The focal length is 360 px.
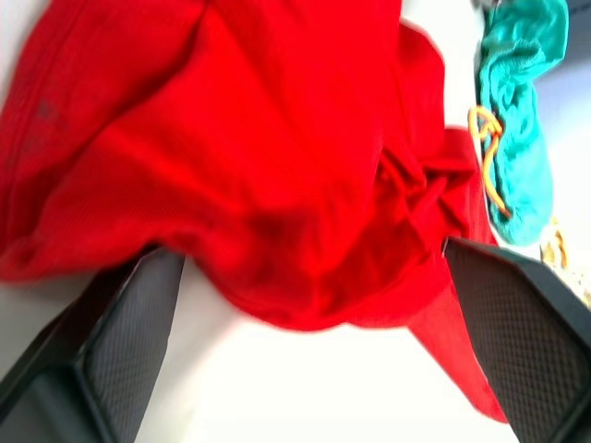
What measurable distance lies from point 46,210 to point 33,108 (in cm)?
2.2

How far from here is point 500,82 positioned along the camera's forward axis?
38.6 cm

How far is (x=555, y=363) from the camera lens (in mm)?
60

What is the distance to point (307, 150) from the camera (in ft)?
0.358

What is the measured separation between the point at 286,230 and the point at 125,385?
0.178 ft

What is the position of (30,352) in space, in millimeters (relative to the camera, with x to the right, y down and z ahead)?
(-41, 21, 56)

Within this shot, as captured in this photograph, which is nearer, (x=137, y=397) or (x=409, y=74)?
(x=137, y=397)

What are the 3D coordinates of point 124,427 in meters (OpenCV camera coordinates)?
(-0.030, 0.037, 0.064)

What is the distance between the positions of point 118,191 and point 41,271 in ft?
0.067

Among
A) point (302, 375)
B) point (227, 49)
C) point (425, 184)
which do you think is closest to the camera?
point (227, 49)

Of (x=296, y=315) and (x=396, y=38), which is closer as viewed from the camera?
(x=296, y=315)

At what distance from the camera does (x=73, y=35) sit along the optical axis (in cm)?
7.6

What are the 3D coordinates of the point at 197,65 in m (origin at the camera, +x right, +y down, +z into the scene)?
(-0.023, -0.037, 0.086)

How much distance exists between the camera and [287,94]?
104 mm

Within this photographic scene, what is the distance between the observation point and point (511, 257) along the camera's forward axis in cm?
7.4

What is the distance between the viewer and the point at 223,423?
10.4 centimetres

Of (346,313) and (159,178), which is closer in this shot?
(159,178)

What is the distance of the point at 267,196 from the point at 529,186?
42.1cm

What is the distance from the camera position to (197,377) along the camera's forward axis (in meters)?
0.100

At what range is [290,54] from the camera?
0.341 ft

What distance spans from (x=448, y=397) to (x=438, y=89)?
187 mm

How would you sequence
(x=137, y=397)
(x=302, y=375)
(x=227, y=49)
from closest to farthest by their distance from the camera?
1. (x=137, y=397)
2. (x=227, y=49)
3. (x=302, y=375)

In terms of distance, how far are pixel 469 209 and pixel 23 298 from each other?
0.697ft
